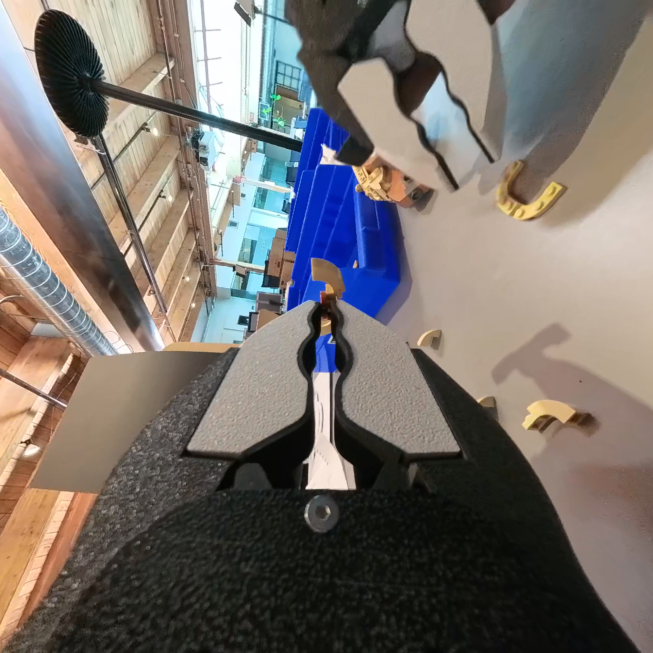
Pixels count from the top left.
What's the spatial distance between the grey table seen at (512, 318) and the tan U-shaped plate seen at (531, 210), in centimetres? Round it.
6 cm

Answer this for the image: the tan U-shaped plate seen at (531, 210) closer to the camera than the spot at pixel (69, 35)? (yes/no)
Yes

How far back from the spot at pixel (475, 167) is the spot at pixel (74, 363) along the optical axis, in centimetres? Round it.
356 cm

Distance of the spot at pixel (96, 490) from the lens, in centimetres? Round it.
52 cm

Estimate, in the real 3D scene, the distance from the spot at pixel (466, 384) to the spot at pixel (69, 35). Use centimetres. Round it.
185 cm

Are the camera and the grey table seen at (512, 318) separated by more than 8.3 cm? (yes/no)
Yes

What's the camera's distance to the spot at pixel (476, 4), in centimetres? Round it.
12 cm

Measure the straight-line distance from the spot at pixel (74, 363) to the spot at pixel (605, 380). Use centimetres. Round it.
515 cm

